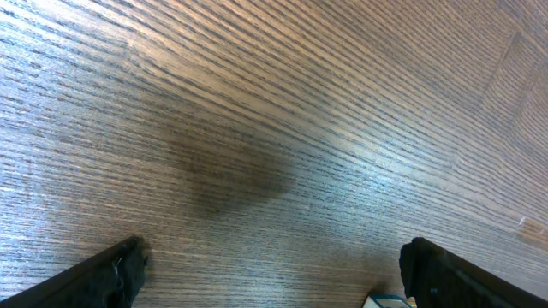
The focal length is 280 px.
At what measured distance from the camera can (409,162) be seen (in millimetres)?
139

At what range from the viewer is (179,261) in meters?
0.104

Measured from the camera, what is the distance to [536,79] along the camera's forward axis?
16.5cm

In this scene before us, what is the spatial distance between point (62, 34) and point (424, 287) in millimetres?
129

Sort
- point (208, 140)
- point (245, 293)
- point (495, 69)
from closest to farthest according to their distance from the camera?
1. point (208, 140)
2. point (245, 293)
3. point (495, 69)

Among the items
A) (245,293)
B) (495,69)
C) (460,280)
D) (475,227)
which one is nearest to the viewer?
(460,280)

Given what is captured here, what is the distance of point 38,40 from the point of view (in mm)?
73

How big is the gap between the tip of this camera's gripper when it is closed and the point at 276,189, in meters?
0.026

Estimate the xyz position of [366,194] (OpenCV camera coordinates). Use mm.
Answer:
(44, 19, 133)

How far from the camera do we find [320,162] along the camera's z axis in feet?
0.388

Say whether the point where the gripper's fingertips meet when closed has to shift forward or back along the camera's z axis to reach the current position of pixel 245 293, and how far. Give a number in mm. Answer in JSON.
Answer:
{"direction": "forward", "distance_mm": 24}

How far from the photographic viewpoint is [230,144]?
0.101 m

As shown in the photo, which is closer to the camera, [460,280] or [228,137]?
[460,280]

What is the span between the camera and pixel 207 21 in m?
0.088

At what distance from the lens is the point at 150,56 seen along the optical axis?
0.084 m

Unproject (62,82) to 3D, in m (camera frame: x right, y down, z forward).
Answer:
(-0.060, -0.020, 0.078)

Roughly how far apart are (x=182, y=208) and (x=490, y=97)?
0.555 feet

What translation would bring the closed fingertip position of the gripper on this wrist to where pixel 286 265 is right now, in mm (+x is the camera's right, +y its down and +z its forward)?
(6, 16, 29)

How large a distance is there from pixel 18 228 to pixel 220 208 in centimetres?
6.0

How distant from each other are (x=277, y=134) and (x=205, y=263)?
2.28 inches

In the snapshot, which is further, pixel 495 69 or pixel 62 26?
pixel 495 69

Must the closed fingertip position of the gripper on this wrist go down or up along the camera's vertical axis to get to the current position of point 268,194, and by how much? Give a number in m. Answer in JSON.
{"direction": "up", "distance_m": 0.018}

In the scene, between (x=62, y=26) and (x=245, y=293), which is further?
(x=245, y=293)

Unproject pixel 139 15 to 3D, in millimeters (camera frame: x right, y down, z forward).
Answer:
(-40, -41, 81)

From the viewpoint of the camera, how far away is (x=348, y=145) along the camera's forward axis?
0.122 meters

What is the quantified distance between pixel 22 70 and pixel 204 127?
0.050 metres

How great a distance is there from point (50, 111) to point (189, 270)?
7.1 centimetres
